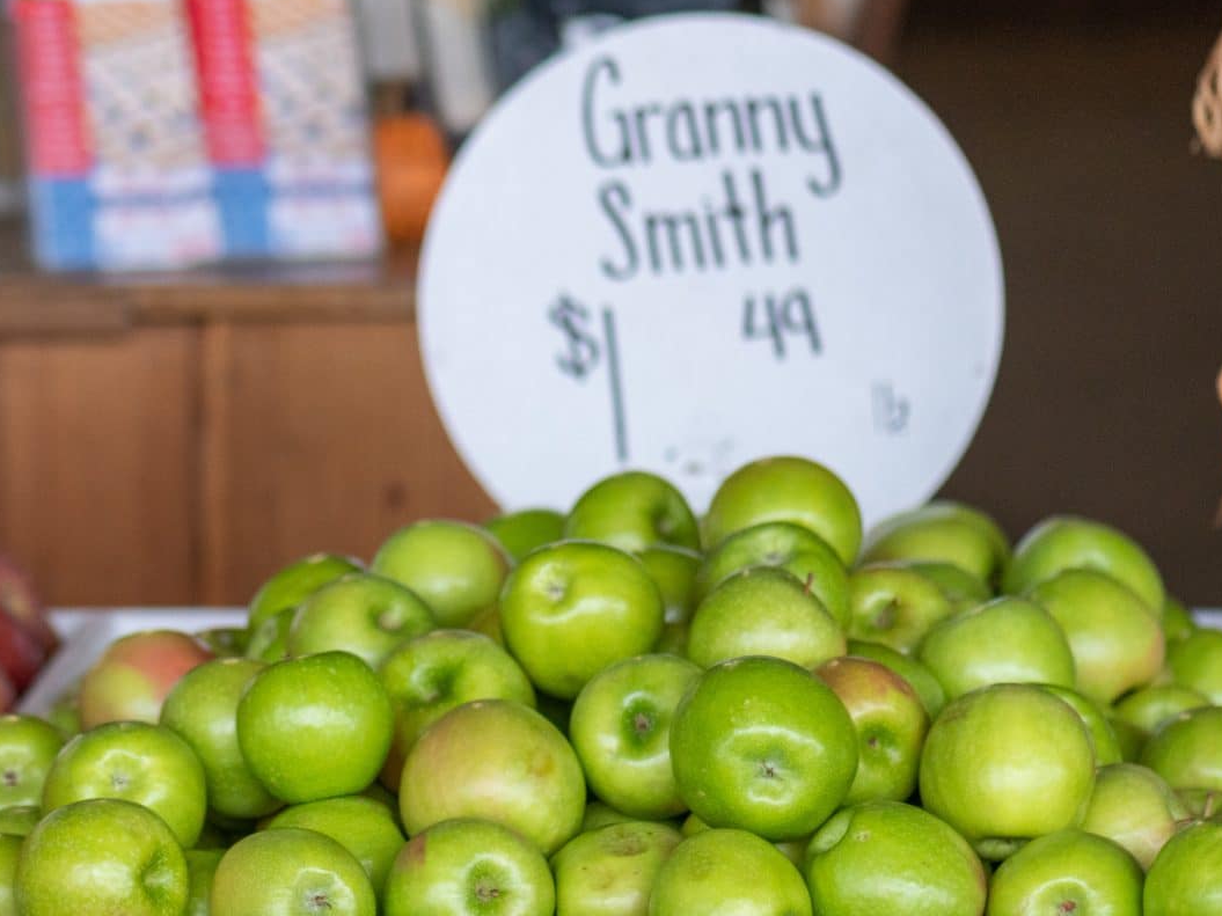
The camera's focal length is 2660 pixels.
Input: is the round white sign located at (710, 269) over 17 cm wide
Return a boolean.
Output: True
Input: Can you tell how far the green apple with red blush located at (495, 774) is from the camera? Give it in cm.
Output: The green apple with red blush located at (495, 774) sits about 105.5 cm away.
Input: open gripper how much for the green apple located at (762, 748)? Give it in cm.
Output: roughly 7.4 cm
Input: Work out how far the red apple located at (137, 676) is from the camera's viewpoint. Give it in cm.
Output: Close to 121.4 cm.
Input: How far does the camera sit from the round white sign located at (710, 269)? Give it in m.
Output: 1.479 m, roughly.
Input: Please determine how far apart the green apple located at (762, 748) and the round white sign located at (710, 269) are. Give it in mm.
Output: Around 495 mm.
